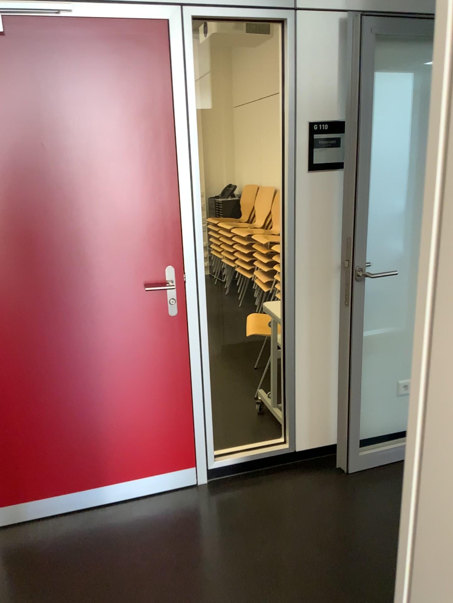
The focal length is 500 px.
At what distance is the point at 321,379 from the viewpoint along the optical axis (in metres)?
2.55

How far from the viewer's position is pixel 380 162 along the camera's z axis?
7.65ft

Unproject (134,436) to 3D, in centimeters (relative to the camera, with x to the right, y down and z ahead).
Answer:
(-42, 66, 234)

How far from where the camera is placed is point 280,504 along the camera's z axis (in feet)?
7.65

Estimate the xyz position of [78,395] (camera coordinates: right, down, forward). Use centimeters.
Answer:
(-65, 44, 221)

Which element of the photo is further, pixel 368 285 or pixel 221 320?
pixel 221 320

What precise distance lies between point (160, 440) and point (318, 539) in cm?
82

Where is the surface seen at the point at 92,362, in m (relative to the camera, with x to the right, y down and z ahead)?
(-0.58, 0.30, 2.19)

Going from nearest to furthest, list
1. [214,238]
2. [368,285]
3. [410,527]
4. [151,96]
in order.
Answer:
[410,527] → [151,96] → [368,285] → [214,238]

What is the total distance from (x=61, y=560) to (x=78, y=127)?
5.72 ft

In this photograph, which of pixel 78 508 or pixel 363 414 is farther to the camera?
pixel 363 414

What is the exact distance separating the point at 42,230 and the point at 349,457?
5.93ft

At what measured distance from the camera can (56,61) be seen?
185 cm

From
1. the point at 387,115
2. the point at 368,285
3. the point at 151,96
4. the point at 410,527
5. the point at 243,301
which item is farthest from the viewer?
the point at 243,301

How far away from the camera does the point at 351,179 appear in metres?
2.24

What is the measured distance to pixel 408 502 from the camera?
2.81ft

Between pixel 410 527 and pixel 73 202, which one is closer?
pixel 410 527

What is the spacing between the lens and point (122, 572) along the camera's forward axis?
1.98 metres

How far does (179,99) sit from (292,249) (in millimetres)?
826

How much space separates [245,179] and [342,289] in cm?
173

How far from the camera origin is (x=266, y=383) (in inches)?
127

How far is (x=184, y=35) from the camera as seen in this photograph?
1.92 metres

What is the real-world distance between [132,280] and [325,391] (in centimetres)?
115
